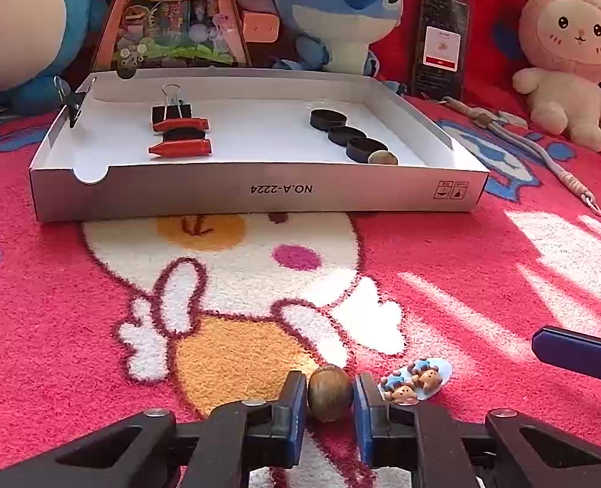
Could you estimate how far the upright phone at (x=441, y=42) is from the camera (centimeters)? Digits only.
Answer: 55.2
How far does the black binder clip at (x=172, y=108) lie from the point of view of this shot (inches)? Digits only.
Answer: 14.0
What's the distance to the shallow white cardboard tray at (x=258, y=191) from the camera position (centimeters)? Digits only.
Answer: 25.8
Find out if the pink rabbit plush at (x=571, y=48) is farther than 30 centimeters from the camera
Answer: Yes
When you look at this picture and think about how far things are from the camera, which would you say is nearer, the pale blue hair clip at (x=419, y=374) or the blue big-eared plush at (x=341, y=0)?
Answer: pale blue hair clip
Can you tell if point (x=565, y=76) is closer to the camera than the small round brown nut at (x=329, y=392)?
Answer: No
